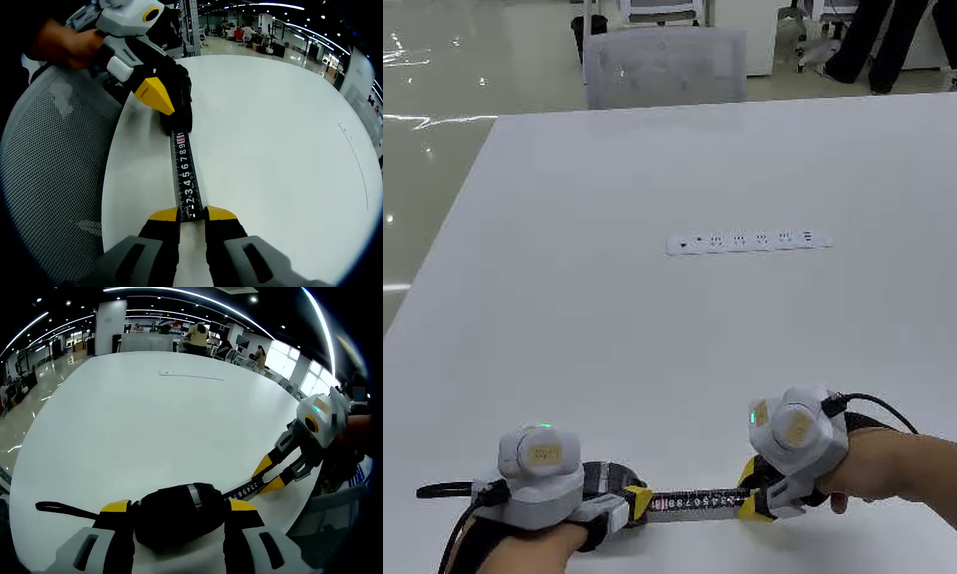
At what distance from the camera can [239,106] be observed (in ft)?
0.699

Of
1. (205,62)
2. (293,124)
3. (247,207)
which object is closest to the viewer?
(247,207)

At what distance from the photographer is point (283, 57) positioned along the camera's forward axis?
2.675 metres

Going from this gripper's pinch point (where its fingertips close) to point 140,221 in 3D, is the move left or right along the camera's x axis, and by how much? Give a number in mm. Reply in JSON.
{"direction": "left", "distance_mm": 66}

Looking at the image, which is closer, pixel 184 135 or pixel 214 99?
pixel 184 135

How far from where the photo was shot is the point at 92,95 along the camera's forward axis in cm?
18.1

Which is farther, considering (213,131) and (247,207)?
(213,131)

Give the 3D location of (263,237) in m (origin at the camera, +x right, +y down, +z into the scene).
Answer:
(0.077, 0.100, 0.097)

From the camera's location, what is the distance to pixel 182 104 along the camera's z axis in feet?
0.504

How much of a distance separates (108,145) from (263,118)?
29.5 cm

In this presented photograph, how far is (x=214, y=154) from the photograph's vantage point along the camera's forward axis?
16.2 centimetres

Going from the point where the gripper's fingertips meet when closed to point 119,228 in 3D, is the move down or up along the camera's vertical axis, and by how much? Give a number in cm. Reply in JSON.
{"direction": "down", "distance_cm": 4.0}

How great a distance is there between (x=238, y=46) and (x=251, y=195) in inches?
193.37

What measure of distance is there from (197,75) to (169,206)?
0.310 m

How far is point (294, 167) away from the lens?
13.8cm

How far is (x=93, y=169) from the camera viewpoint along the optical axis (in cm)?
16.5

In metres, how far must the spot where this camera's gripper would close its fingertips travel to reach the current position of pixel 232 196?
0.041

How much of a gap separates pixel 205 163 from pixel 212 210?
0.069 meters

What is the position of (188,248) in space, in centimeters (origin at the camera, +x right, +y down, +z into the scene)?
(-0.6, 10.6, 10.2)

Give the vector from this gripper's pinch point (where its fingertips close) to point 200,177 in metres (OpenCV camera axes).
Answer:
(0.004, -0.026, 0.022)

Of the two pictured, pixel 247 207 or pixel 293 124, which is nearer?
pixel 247 207

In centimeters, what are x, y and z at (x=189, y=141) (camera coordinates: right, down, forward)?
(-0.6, -0.9, 16.2)

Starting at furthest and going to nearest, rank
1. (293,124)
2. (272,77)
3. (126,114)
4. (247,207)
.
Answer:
(272,77) > (126,114) > (293,124) > (247,207)

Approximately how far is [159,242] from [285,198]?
147 mm

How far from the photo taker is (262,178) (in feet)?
0.450

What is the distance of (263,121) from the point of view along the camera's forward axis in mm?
190

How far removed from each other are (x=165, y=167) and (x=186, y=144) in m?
0.040
